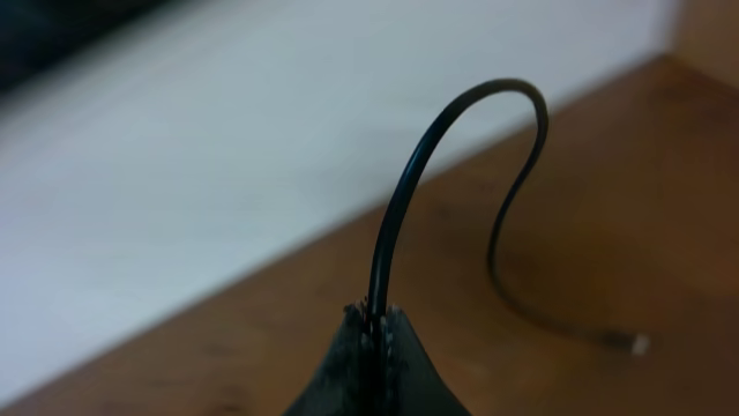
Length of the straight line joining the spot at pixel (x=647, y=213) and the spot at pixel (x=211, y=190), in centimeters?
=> It comes to 58.2 cm.
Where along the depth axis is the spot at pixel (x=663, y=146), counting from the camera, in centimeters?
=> It's 52.8 cm away.
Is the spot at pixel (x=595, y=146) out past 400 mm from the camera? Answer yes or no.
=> Yes
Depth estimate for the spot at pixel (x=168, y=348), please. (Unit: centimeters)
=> It's about 61.0 cm away.
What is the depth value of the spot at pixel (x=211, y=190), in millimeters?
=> I'd say 520 mm.
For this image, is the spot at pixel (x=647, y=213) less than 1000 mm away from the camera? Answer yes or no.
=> Yes
